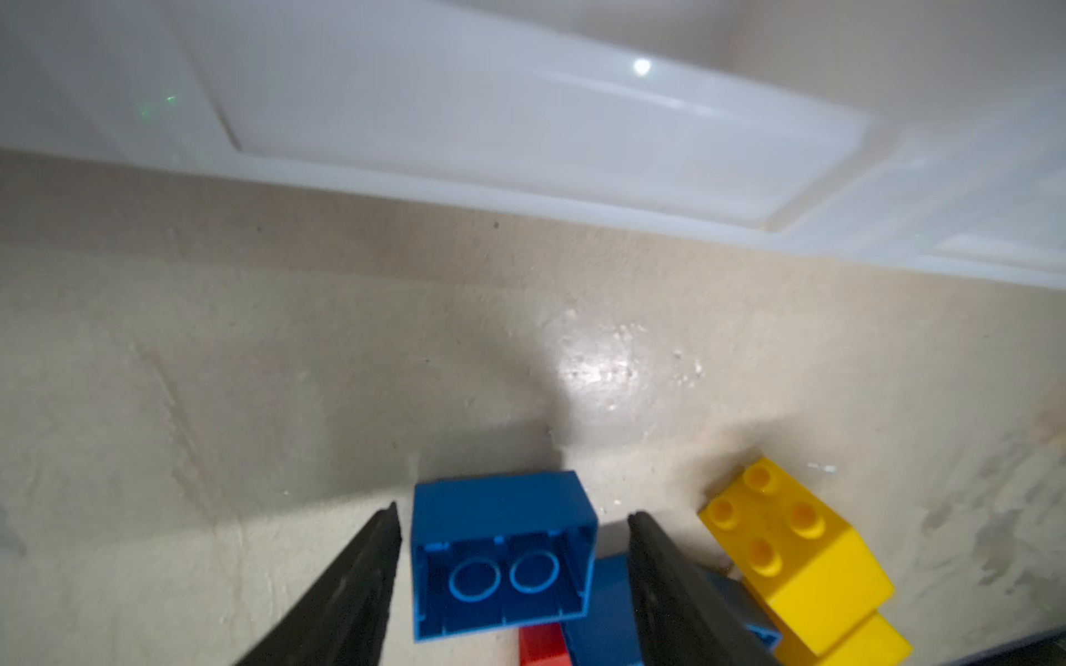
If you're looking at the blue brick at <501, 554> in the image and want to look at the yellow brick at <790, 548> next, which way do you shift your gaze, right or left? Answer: right
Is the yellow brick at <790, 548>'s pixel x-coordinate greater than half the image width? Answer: yes
